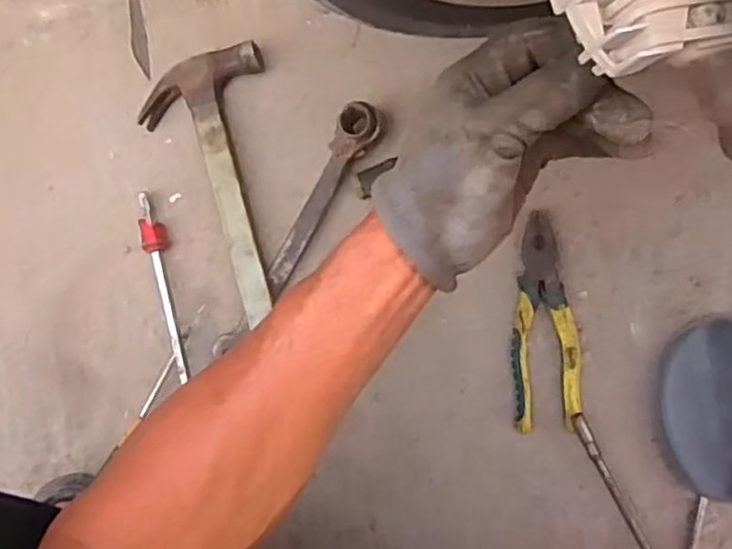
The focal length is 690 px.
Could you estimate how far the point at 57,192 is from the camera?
0.72 m

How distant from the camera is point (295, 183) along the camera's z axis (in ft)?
2.18

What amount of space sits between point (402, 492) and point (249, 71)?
41.2 cm

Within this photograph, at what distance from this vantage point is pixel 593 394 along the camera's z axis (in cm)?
59.8

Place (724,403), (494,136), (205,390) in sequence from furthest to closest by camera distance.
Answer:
(724,403)
(205,390)
(494,136)

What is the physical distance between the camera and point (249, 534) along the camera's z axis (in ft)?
1.17

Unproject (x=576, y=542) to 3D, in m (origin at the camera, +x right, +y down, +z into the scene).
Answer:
(0.184, 0.235, 0.589)

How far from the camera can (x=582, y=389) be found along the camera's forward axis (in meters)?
0.60

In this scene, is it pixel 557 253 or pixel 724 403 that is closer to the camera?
pixel 724 403

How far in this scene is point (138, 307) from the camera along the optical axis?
0.69 m

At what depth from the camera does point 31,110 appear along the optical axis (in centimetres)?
72.8

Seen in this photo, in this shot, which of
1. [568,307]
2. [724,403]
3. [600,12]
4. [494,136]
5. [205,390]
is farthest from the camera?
[568,307]

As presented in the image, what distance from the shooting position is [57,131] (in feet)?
2.37

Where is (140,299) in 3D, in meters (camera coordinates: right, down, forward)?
(-0.223, 0.026, 0.694)

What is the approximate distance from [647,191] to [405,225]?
13.49 inches

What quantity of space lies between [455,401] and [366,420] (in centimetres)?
8.5

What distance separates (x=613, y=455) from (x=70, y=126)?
24.11 inches

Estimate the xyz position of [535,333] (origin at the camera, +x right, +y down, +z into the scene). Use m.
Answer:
(0.152, 0.054, 0.612)

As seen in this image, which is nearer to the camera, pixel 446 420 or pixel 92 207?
pixel 446 420

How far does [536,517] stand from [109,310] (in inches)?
17.94

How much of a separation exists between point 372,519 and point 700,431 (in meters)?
0.30

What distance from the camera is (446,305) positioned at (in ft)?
2.05
